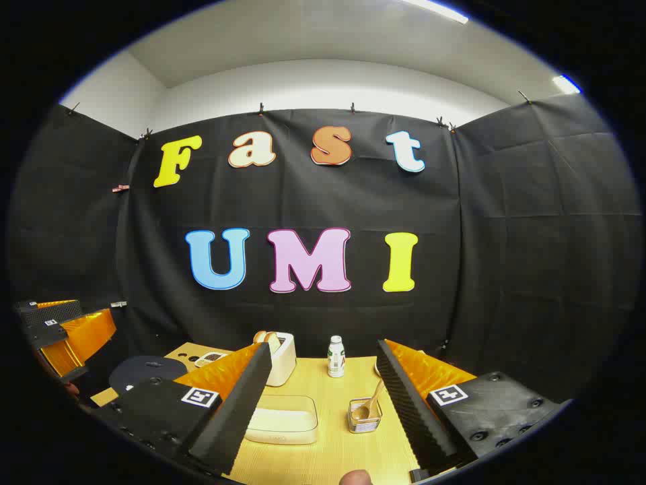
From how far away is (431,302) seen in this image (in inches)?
36.69

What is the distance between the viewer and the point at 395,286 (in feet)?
3.06

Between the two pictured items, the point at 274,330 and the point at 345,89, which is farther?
the point at 345,89

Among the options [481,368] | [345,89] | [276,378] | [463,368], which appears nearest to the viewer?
[276,378]

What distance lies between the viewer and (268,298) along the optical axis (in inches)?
35.76

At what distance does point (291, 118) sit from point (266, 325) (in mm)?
1192

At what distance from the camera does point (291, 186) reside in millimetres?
945

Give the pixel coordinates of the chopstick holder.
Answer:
(364,416)

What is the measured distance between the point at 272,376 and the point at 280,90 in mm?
1704

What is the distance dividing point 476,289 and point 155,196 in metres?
1.70

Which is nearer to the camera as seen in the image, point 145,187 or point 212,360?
point 212,360

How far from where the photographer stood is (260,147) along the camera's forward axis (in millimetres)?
946

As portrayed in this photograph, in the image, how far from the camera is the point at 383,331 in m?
0.92

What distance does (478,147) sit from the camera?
86.8cm

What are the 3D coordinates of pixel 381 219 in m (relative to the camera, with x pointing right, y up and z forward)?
(0.270, 0.122, 0.958)

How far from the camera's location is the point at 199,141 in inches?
35.39

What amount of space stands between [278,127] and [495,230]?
48.62 inches

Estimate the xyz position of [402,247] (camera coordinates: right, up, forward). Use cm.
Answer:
(36.9, -2.5, 94.9)
